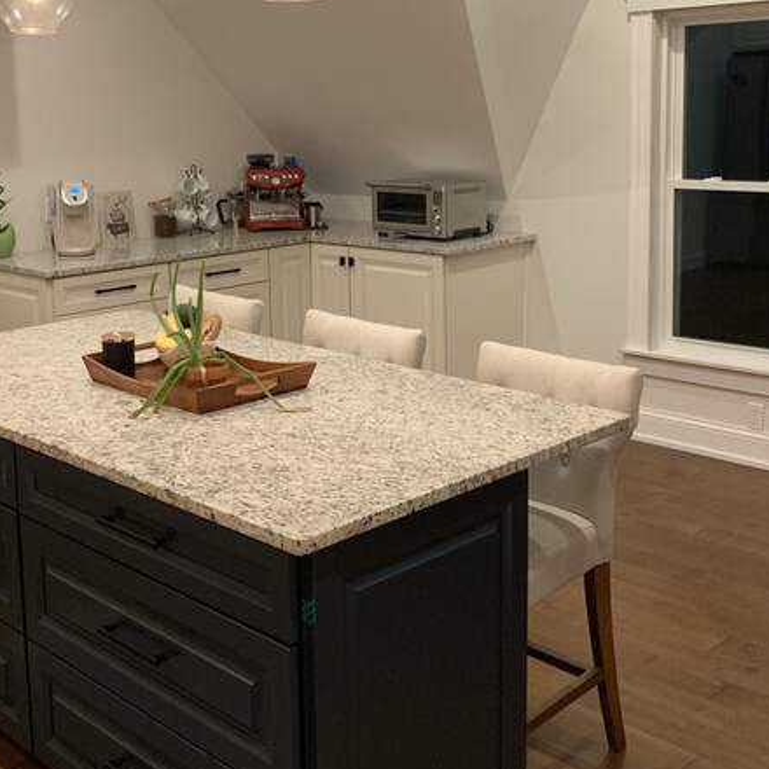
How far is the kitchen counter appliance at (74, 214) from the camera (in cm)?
522.7
